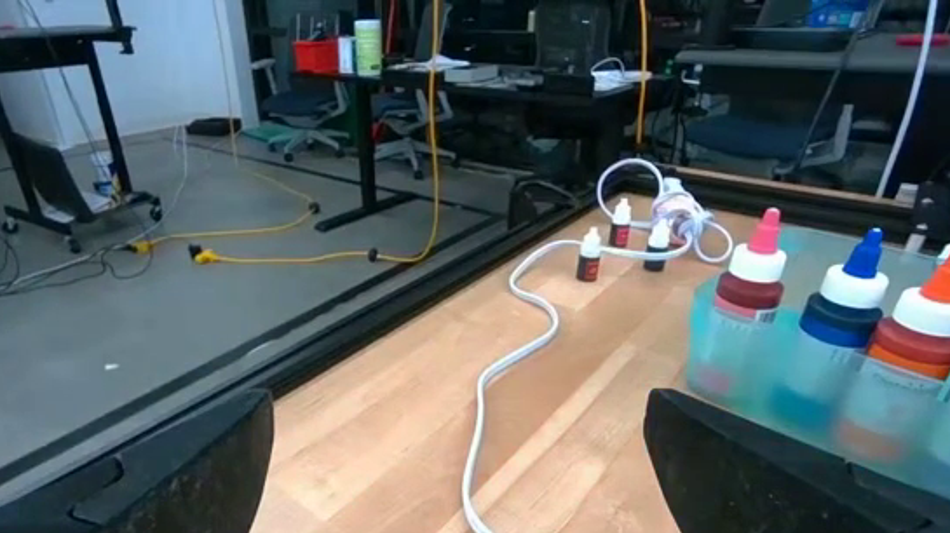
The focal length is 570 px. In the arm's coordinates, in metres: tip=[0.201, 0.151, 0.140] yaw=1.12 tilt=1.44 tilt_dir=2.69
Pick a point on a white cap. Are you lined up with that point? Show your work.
White cap: pixel (855, 293)
Going straight down, the gripper lands: below the picture
Error right in the picture ≈ 0.226 m
Error up in the picture ≈ 0.185 m
Picture right, in the arm's axes = (cos(yaw), sin(yaw)) = (cos(1.12), sin(1.12)) = (0.436, 0.900)
Picture up, in the arm's axes = (-sin(yaw), cos(yaw)) = (-0.900, 0.436)
Move = error right × picture right + error up × picture up = 0.226 × (0.436, 0.900) + 0.185 × (-0.900, 0.436) = (-0.068, 0.284) m
New position = tip + move = (0.201, 0.151) + (-0.068, 0.284) = (0.133, 0.435) m
Length of the move = √((-0.068)² + 0.284²) = 0.292 m
Lined up (within 0.02 m)? 0.292 ≥ 0.02, so no
